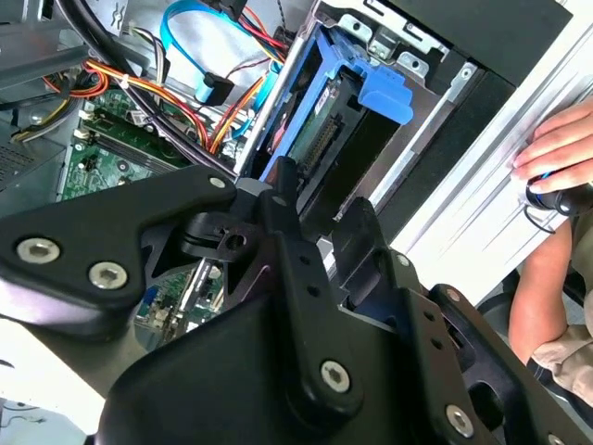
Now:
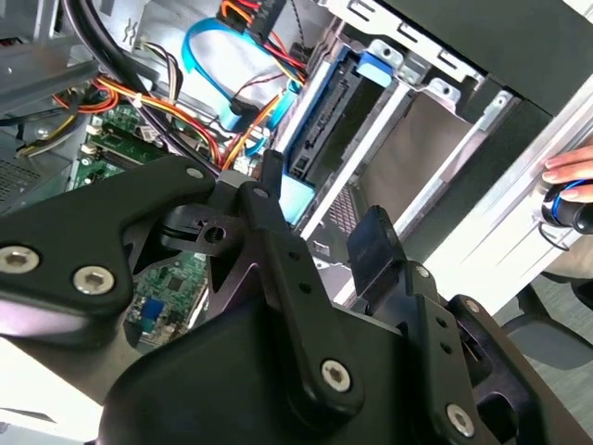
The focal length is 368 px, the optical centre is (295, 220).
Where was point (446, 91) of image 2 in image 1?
[414, 64]
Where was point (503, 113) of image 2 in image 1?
[469, 85]
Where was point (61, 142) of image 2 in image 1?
[55, 127]
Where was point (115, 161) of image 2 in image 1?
[107, 146]
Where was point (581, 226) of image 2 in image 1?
[565, 208]
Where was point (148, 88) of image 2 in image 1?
[138, 73]
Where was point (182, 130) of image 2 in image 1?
[171, 114]
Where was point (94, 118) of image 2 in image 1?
[87, 103]
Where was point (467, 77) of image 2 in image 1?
[432, 49]
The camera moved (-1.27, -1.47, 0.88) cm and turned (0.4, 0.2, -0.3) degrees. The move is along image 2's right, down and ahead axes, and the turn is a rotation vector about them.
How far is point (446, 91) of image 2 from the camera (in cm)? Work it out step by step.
Same point in image 1: (414, 64)
Lens distortion: small
Corrected for the turn = (414, 64) rotated by (-0.4, -0.2, 0.3) degrees = (413, 68)
Shift in x = 413 − 446 = -33 px
Pixels from centre = 413 − 295 = 118 px
Depth = (focal length × move right − pixels from centre × move ahead) ÷ shift = (368 × (-1.27) − 118 × 0.88) ÷ (-33) = (-467.36 − 103.84) ÷ (-33) = -571.2 ÷ (-33) = 17.3 cm
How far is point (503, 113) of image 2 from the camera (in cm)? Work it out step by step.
Same point in image 1: (469, 85)
Lens distortion: small
Corrected for the turn = (469, 85) rotated by (-0.4, -0.2, 0.3) degrees = (468, 89)
Shift in x = 468 − 503 = -35 px
Pixels from centre = 468 − 295 = 173 px
Depth = (focal length × move right − pixels from centre × move ahead) ÷ shift = (368 × (-1.27) − 173 × 0.88) ÷ (-35) = (-467.36 − 152.24) ÷ (-35) = -619.6 ÷ (-35) = 17.7 cm
